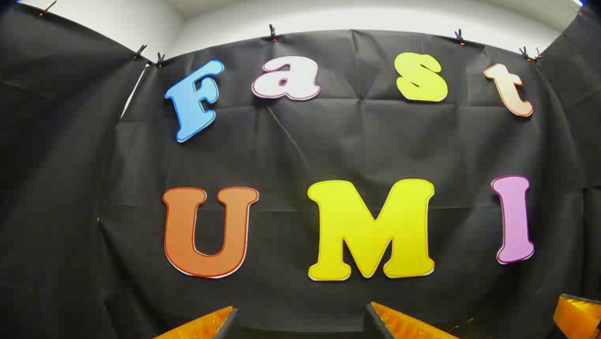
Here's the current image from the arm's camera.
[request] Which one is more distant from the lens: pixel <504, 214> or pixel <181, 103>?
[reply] Pixel <181, 103>.
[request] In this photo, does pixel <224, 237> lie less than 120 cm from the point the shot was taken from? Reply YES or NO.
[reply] YES.
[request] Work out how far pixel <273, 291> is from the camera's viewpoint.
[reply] 56.2 cm.
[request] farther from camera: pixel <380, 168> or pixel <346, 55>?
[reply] Pixel <346, 55>.
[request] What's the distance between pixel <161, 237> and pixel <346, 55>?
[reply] 89.8 cm.
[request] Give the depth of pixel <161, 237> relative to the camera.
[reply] 64.0 cm.
